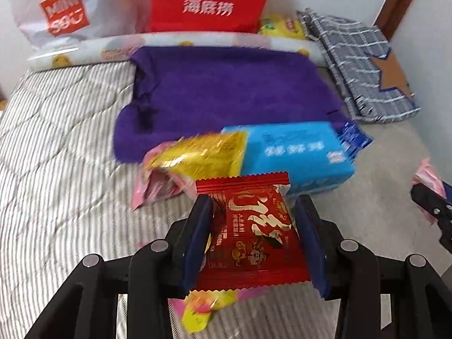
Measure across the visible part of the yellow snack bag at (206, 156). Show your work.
Actual size ≈ 8.4 cm
Edges: (149, 162), (244, 153)
Size in pixels = √((244 - 149)² + (162 - 153)²) = 95 px
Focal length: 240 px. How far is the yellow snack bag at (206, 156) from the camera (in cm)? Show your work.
Distance = focal length × actual size / size in pixels = 240 × 8.4 / 95 = 21.2 cm
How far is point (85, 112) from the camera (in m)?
0.296
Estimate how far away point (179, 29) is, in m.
0.427
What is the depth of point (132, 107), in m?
0.272
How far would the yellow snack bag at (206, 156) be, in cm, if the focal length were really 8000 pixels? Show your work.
Distance = focal length × actual size / size in pixels = 8000 × 8.4 / 95 = 707.4 cm
